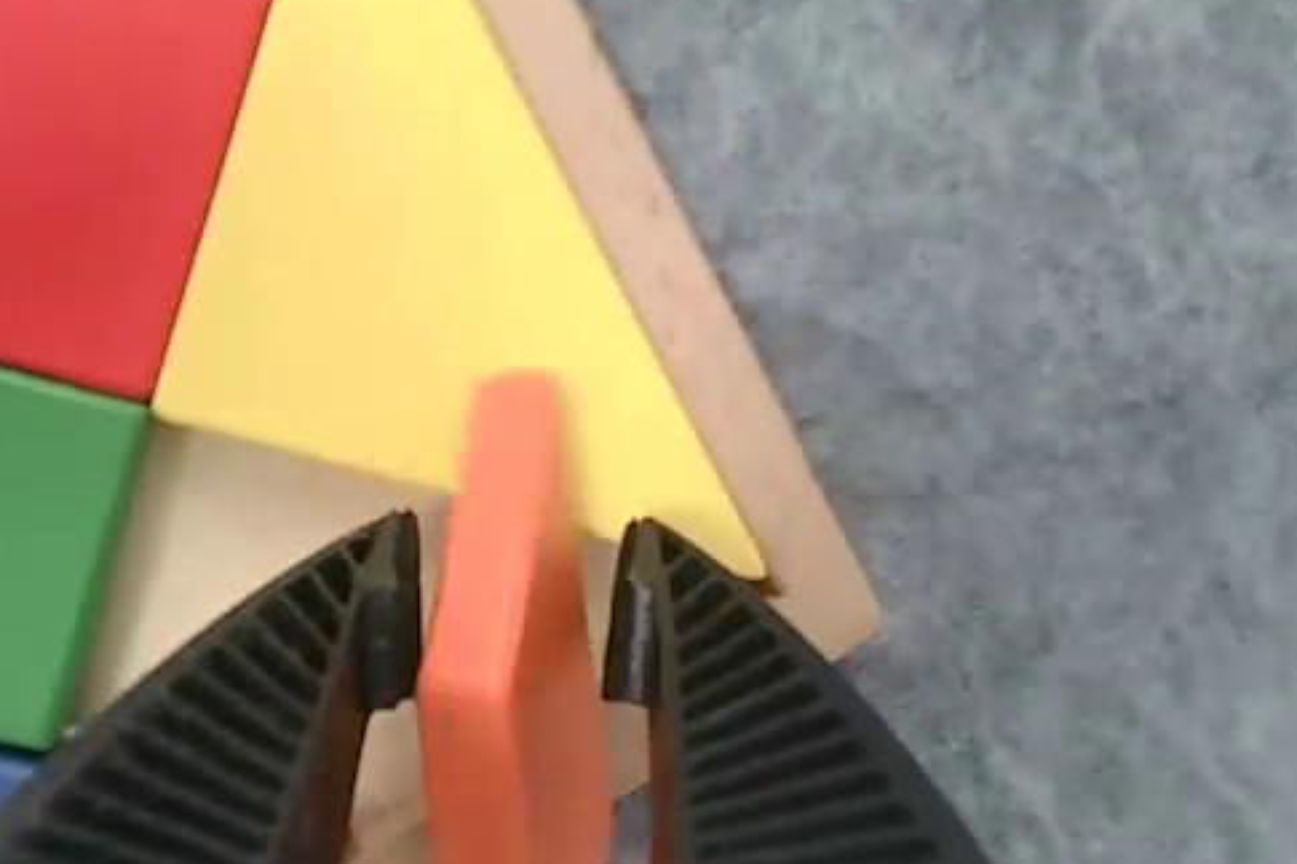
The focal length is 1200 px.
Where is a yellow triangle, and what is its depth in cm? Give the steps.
Location: (399, 180)
Edge pixels: (160, 374), (559, 168)
Size in the image = √((559 - 160)² + (374 - 168)²) = 449 px
Actual size ≈ 4.6 cm
Distance = focal length × actual size / size in the image = 1200 × 4.6 / 449 = 12.3 cm
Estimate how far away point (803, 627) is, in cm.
13.5
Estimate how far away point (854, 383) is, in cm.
14.4
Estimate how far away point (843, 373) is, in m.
0.144
